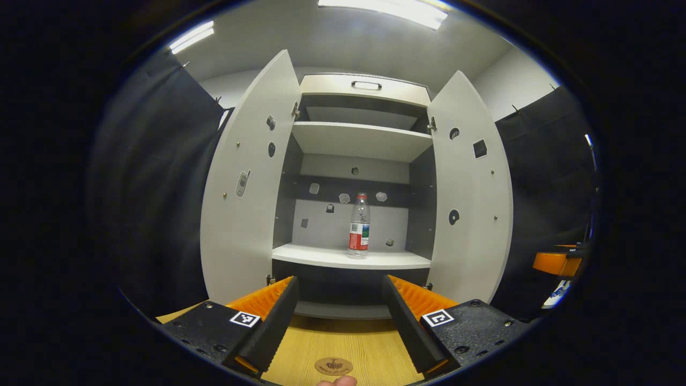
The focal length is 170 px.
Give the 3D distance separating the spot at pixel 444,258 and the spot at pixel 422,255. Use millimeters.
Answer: About 167 mm apart.
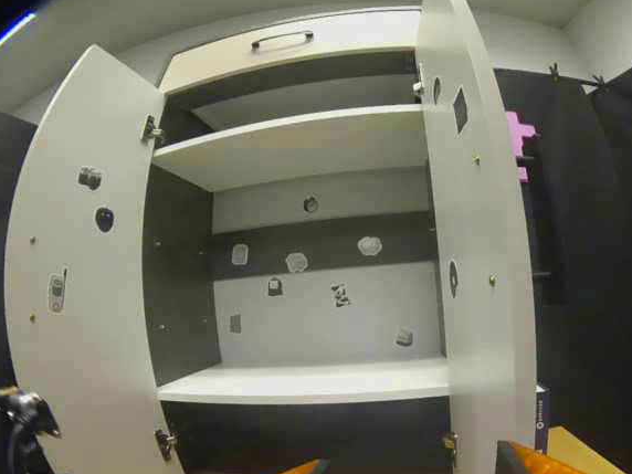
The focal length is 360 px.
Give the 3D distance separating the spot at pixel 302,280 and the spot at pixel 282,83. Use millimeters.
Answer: About 479 mm apart.
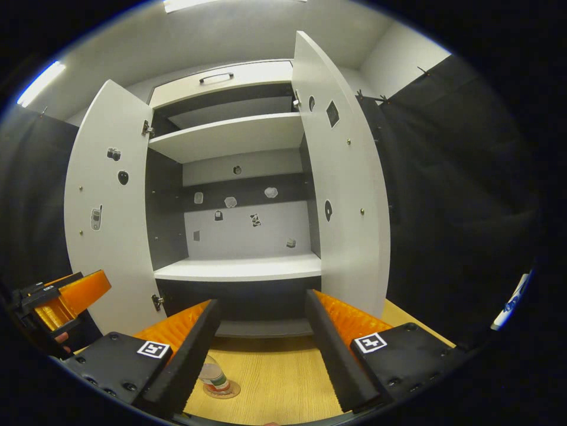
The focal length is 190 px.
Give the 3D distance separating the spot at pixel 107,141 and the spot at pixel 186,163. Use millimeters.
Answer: About 457 mm apart.
